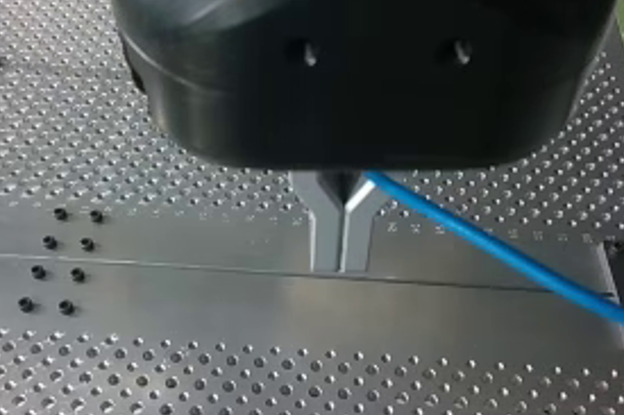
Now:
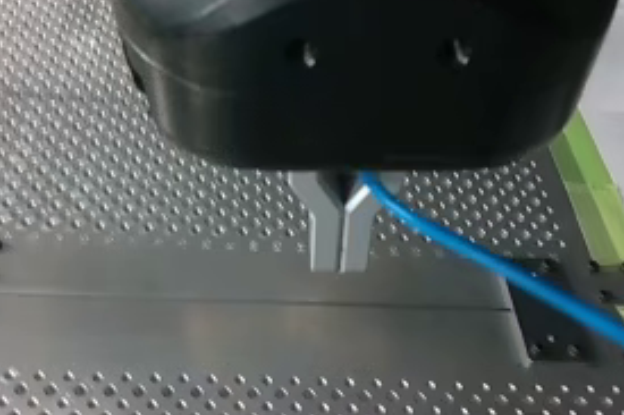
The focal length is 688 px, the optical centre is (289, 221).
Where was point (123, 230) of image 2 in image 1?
[216, 205]
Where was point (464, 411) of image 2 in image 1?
[562, 396]
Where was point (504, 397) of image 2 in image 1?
[606, 384]
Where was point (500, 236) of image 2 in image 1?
[602, 220]
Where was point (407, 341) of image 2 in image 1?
[502, 323]
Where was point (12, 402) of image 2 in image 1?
[113, 366]
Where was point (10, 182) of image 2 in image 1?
[109, 158]
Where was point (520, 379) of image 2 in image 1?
[623, 366]
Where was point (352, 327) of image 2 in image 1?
[445, 307]
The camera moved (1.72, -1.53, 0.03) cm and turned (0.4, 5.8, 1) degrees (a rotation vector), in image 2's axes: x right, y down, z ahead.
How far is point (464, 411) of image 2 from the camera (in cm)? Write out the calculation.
Match in image 1: (562, 396)
Lens distortion: small
Without the rotation = (562, 396) rotated by (-0.4, -5.8, -1) degrees = (488, 391)
Shift in x = 488 − 464 = 24 px
Pixels from centre = 488 − 289 = 199 px
Depth = (focal length × move right − pixels from centre × move ahead) ÷ shift = (688 × 1.72 − 199 × 0.03) ÷ 24 = (1183.36 − 5.97) ÷ 24 = 1177.39 ÷ 24 = 49.1 cm
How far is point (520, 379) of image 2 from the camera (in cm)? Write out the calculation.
Match in image 1: (623, 366)
Lens distortion: small
Without the rotation = (623, 366) rotated by (-0.4, -5.8, -1) degrees = (543, 360)
Shift in x = 543 − 520 = 23 px
Pixels from centre = 543 − 289 = 254 px
Depth = (focal length × move right − pixels from centre × move ahead) ÷ shift = (688 × 1.72 − 254 × 0.03) ÷ 23 = (1183.36 − 7.62) ÷ 23 = 1175.74 ÷ 23 = 51.1 cm
